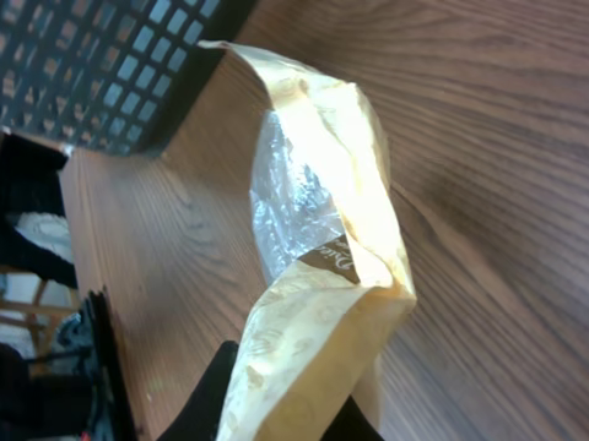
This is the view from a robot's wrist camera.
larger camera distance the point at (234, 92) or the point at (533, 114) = point at (234, 92)
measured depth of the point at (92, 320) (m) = 0.502
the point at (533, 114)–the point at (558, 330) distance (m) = 0.126
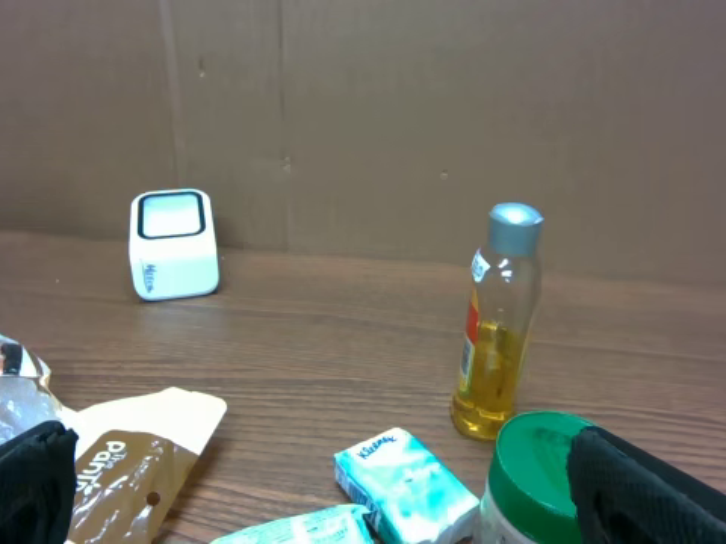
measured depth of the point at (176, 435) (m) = 0.297
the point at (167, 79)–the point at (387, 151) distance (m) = 0.282
